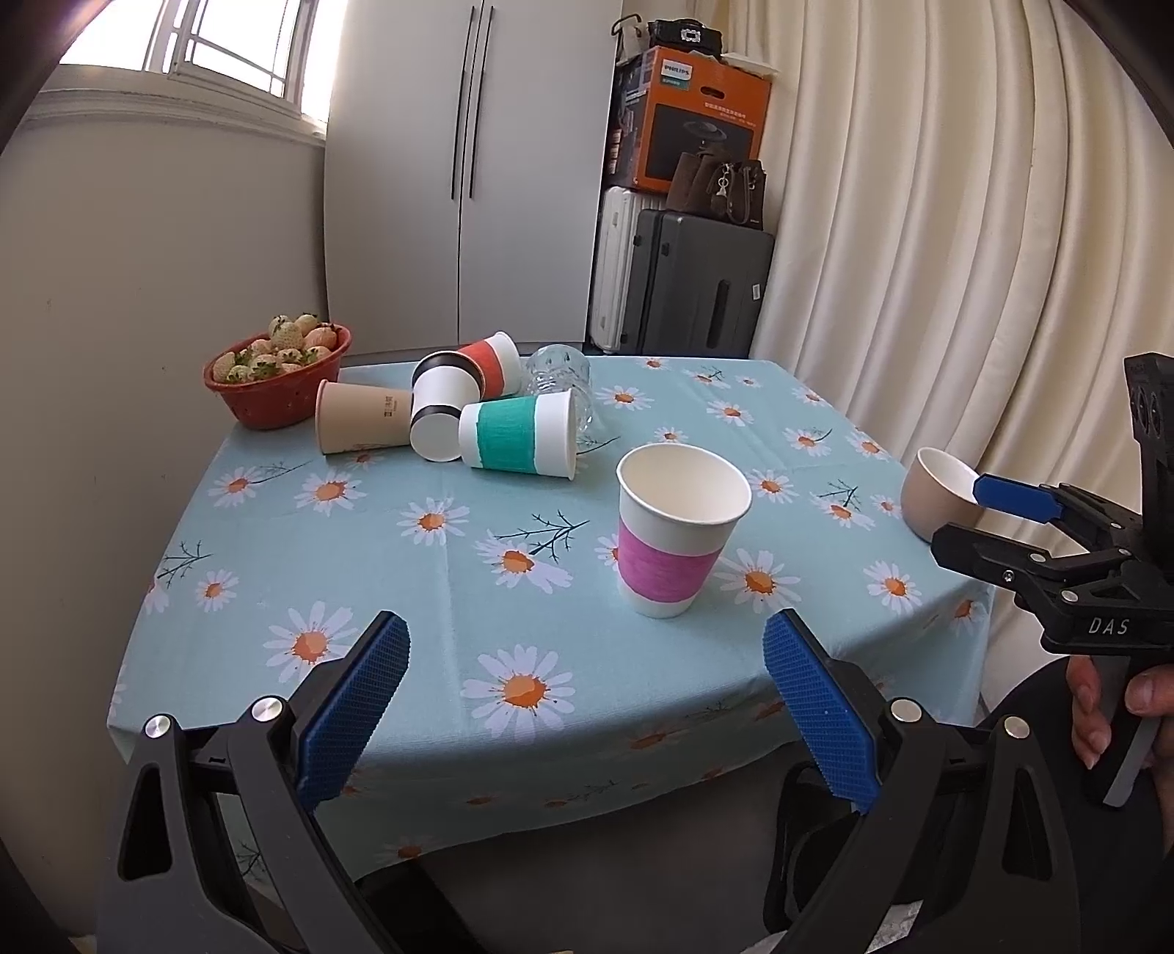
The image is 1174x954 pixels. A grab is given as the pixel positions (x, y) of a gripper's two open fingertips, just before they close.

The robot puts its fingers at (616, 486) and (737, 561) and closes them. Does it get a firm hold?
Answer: Yes

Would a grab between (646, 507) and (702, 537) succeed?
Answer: No

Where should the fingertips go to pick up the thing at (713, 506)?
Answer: [[602, 498], [747, 540]]

